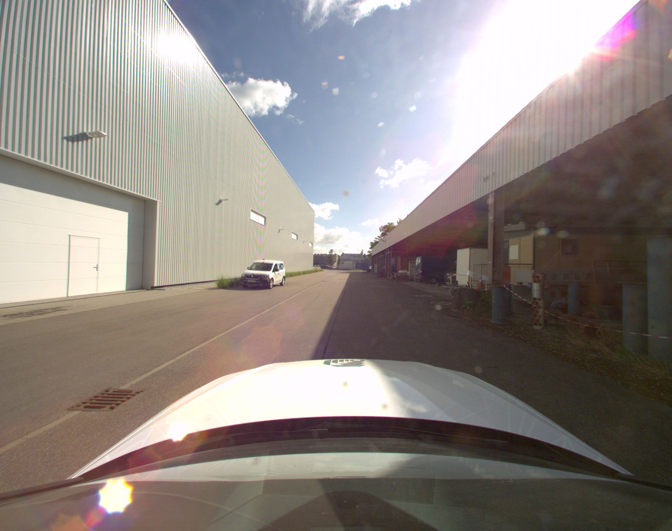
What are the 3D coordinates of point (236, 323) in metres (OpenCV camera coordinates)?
(-2.88, 1.62, 6.93)

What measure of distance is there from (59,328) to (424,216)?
52.4 feet

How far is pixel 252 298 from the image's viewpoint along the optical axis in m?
11.4

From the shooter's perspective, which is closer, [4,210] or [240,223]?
[4,210]

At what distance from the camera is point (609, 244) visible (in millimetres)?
8831

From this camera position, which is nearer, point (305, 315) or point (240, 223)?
point (305, 315)

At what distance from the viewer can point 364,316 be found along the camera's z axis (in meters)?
7.63

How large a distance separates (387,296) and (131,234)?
41.2 feet

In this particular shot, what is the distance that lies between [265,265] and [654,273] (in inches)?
660

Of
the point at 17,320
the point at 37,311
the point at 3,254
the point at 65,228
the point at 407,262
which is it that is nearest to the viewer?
the point at 17,320

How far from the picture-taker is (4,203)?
757cm

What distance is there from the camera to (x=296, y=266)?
44.0m

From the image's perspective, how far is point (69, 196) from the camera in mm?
9265

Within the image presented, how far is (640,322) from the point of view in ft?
13.9

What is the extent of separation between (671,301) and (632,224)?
681cm

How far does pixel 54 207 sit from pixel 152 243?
3.86 meters

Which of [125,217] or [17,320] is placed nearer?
[17,320]

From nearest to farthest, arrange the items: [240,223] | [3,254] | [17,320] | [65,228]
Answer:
[17,320]
[3,254]
[65,228]
[240,223]

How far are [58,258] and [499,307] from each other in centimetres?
1442

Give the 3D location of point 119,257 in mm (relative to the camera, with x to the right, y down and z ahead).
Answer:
(-9944, -273, 11283)

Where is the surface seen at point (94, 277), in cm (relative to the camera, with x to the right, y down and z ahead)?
(-1002, 54, 1022)

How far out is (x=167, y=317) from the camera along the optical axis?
23.3 feet

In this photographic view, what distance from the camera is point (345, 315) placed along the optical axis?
7672 mm
